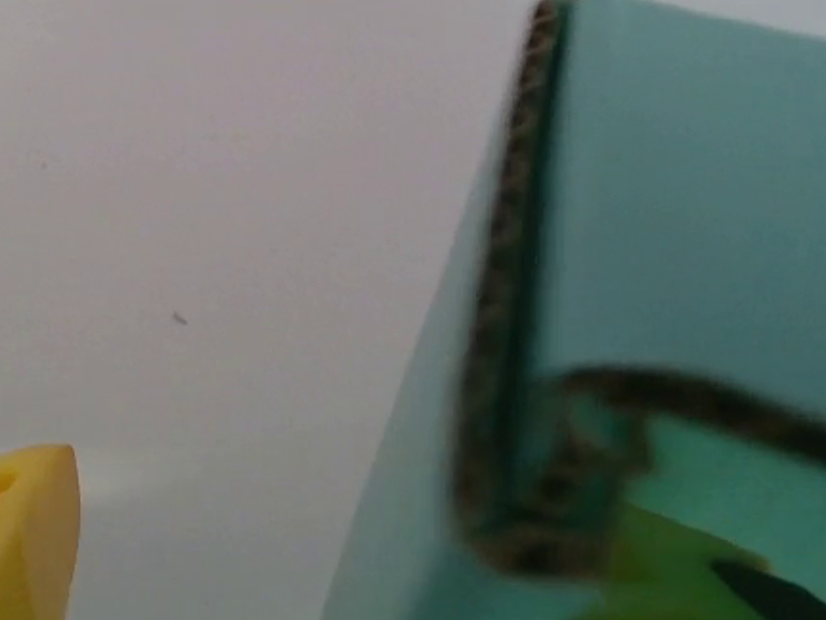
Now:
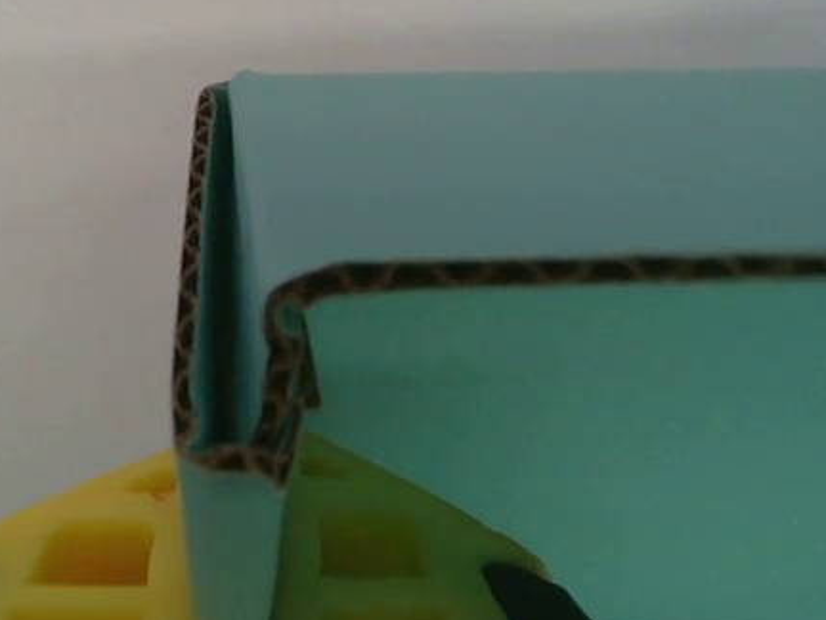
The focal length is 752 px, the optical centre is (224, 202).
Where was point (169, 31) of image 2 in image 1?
[69, 56]
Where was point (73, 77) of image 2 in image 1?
out of view
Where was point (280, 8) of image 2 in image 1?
[189, 53]
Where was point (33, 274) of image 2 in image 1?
out of view
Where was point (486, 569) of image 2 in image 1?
on the gripper
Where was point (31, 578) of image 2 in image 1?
on the gripper
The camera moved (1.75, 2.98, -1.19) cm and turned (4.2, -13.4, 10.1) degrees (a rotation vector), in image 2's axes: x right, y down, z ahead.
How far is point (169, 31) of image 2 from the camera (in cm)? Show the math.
Same point in image 1: (69, 56)
Lens distortion: small
Corrected for the turn = (69, 56) rotated by (-4.2, 13.4, -10.1) degrees = (229, 128)
Shift in y = 128 − 31 = 97 px
Pixels from centre = 128 − 202 = -74 px
Depth = (focal length × move down − pixels from centre × move ahead) ÷ shift = (752 × 2.98 − (-74) × (-1.19)) ÷ 97 = (2240.96 − 88.06) ÷ 97 = 2152.9 ÷ 97 = 22.2 cm
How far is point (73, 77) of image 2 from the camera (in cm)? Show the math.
Same point in image 1: out of view, so can't triangulate
Estimated depth ≈ 21.2 cm
